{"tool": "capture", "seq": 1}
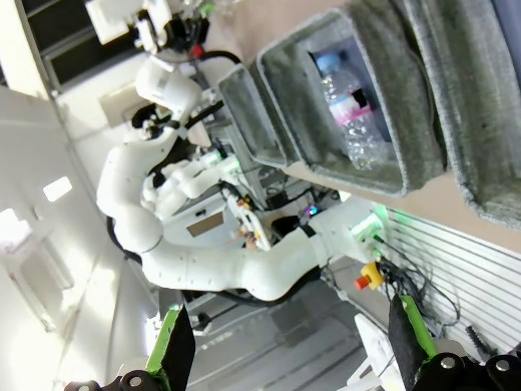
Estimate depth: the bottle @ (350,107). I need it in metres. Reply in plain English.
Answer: Looks like 0.457 m.
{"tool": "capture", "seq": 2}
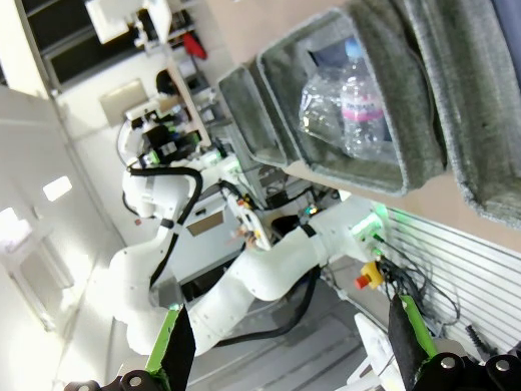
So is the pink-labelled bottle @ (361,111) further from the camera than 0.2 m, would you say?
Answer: yes
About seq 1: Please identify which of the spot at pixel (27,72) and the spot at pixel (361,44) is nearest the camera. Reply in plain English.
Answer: The spot at pixel (361,44) is nearer the lens.
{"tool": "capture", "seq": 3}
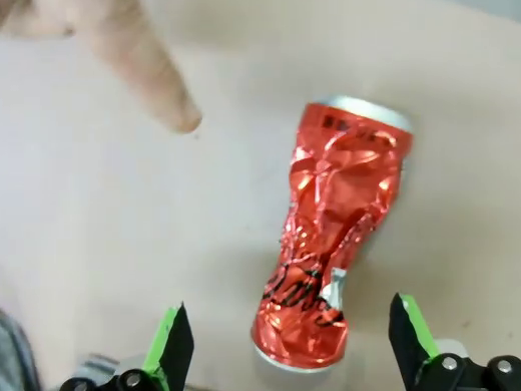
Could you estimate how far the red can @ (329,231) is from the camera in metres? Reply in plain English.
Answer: About 0.159 m.
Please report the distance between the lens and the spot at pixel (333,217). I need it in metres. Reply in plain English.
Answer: Approximately 0.158 m.
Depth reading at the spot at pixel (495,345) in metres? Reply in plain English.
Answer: The spot at pixel (495,345) sits about 0.176 m away.
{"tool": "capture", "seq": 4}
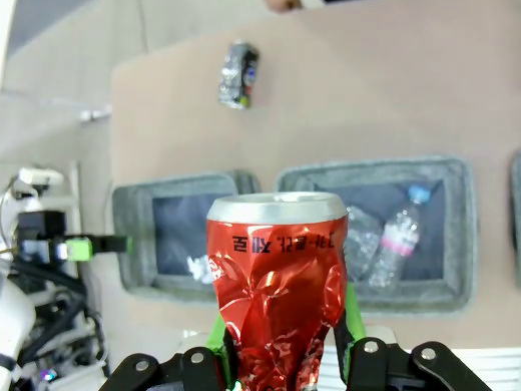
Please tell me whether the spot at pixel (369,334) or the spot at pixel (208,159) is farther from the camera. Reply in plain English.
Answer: The spot at pixel (208,159) is farther.
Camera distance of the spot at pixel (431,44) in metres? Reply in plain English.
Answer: The camera is 0.514 m from the spot at pixel (431,44).
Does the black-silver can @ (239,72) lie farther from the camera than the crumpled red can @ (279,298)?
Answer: yes
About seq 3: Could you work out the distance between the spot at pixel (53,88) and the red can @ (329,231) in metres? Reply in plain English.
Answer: Straight line: 0.230 m.
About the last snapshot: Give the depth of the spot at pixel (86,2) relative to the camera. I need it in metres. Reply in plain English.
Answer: It's about 2.240 m away.
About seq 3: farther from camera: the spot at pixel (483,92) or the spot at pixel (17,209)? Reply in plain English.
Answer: The spot at pixel (17,209) is farther.
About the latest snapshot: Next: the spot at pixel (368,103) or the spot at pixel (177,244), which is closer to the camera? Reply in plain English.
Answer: The spot at pixel (368,103), I think.
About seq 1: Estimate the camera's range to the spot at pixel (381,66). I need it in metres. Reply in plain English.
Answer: I'd say 0.333 m.
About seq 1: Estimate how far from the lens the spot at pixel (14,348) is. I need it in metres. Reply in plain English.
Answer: I'd estimate 1.820 m.
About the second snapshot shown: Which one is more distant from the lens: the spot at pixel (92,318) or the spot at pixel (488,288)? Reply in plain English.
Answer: The spot at pixel (92,318), it's more distant.
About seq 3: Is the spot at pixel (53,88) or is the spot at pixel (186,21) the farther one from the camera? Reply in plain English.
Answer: The farther one is the spot at pixel (53,88).
